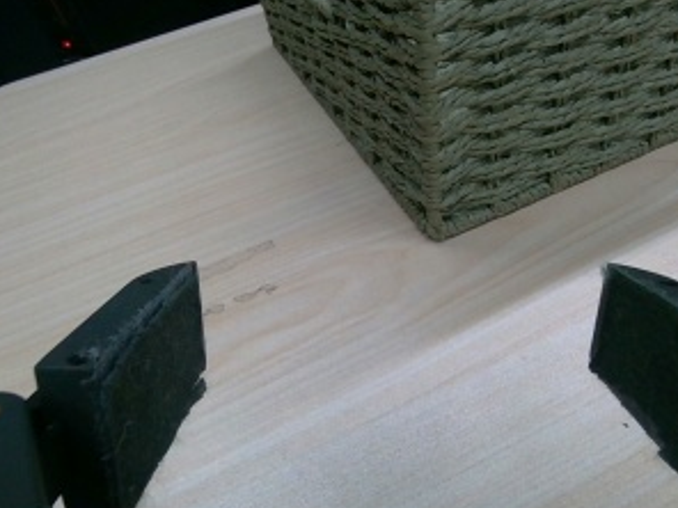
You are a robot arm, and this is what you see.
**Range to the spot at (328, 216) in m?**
0.242 m, roughly.

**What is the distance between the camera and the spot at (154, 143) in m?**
Depth: 0.319 m.

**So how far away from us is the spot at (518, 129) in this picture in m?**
0.194 m, roughly.

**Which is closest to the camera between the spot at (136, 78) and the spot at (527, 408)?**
Going with the spot at (527, 408).

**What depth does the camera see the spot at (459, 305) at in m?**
Looks like 0.192 m.

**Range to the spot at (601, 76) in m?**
About 0.191 m from the camera.

